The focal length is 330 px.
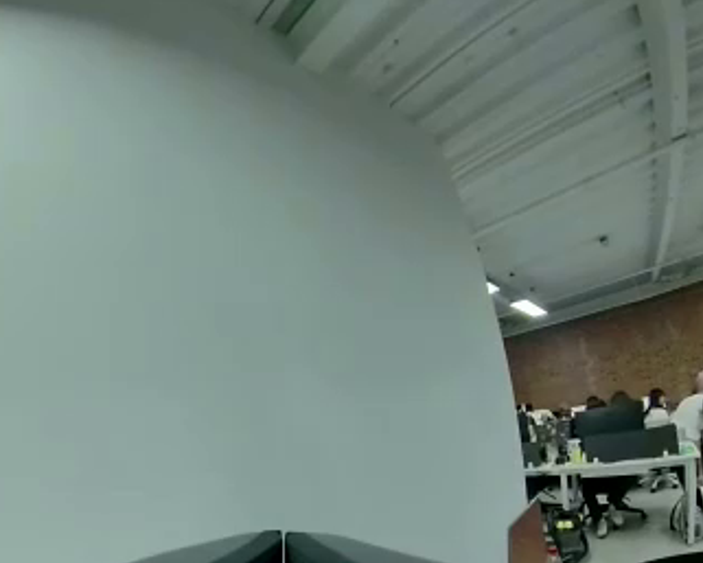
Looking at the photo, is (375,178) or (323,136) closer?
(323,136)

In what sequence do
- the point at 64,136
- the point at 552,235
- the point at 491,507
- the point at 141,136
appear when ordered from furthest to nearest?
the point at 552,235, the point at 491,507, the point at 141,136, the point at 64,136

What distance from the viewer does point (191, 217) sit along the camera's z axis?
22.80 inches

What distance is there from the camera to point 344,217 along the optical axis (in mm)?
944

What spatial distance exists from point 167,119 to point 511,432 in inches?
65.10

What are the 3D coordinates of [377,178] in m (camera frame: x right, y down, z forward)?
(0.095, -0.360, 1.204)

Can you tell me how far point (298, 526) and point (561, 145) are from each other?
2.702 m

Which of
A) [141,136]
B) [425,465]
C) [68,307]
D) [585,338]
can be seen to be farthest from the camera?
[585,338]

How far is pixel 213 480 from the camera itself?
0.402 metres

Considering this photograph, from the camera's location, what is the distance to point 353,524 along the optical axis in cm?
55.4

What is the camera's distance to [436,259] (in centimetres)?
130.8

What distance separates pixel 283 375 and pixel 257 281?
0.189 meters

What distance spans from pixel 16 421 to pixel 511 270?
15.495 ft

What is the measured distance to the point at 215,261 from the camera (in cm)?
57.7

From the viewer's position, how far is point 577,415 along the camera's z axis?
3.235m

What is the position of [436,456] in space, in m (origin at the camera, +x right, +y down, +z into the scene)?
(0.259, 0.477, 0.851)

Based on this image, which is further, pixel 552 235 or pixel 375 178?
pixel 552 235

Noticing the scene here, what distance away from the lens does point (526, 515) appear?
1.251 metres

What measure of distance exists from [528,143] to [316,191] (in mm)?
1930

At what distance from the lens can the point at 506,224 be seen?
315.7 centimetres

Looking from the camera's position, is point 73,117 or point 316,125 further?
point 316,125

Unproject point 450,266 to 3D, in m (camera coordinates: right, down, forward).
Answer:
(0.399, -0.069, 1.390)

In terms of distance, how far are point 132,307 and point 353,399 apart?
19.00 inches
